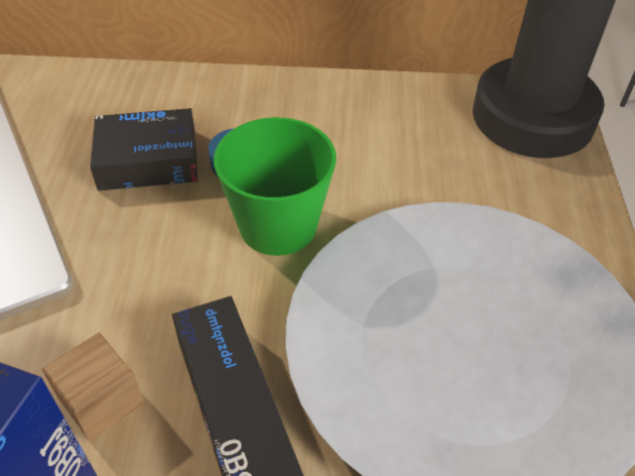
Which is at less depth: the point at (540, 217) or the block at (94, 386)? the block at (94, 386)
Find the depth of the point at (217, 153). around 20 in
Estimate the distance from the camera to the plate at (464, 348). around 19 in
Which is nearer in depth, the point at (242, 441) or the point at (264, 146)? the point at (242, 441)
Seen from the camera, which is farther off, the point at (364, 276) or the point at (220, 112)? the point at (220, 112)
What is the distance between the camera and the cup at (276, 172)? around 22 in
Please tell me the depth of the box at (144, 149) as seen from the camera. around 23 in
